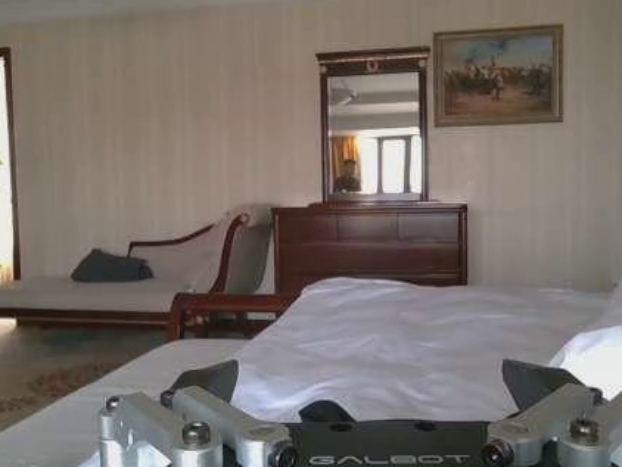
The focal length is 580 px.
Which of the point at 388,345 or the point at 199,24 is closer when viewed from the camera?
the point at 388,345

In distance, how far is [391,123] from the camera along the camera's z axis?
3.608m

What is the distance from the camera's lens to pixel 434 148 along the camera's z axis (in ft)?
11.780

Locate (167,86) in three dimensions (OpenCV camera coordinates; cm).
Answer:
(-95.9, -98.9, 394.7)

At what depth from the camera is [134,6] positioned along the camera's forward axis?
3.966m

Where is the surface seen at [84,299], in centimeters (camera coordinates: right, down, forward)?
(-130.7, 38.5, 342.1)

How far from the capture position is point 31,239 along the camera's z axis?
166.15 inches

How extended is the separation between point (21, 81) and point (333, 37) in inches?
88.18

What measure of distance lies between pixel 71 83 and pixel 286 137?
62.40 inches

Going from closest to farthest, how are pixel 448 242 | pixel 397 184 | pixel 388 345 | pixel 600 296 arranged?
pixel 388 345 < pixel 600 296 < pixel 448 242 < pixel 397 184

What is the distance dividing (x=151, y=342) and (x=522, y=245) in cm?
237.3

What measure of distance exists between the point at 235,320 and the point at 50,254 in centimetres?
148.1

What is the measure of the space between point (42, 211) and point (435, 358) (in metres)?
3.853

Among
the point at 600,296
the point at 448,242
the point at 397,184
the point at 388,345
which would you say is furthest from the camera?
the point at 397,184

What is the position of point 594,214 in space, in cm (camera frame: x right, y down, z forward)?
(170.9, -11.6, 340.5)

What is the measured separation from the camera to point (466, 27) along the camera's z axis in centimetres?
351.2

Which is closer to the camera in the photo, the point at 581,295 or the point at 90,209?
the point at 581,295

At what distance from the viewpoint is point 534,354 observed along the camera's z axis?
100.6 cm

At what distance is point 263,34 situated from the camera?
3.791 m

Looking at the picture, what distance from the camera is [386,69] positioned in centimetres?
359.1

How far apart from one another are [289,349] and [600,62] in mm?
3106

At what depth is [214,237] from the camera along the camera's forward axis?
3429mm

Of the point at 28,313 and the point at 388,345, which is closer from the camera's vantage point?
the point at 388,345
